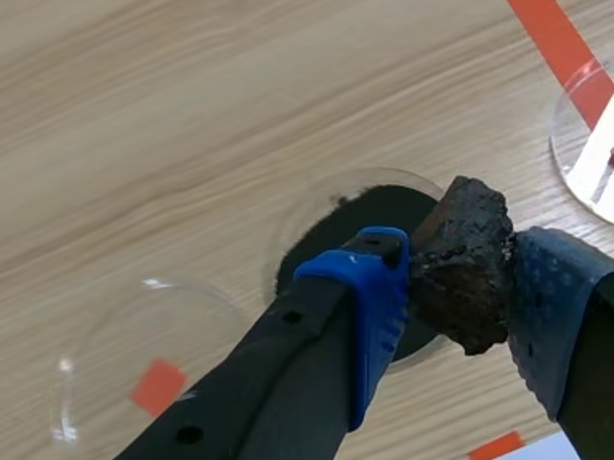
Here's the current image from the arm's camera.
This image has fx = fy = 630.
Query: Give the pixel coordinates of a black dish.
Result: (359, 212)
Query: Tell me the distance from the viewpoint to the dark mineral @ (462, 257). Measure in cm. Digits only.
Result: 11.8
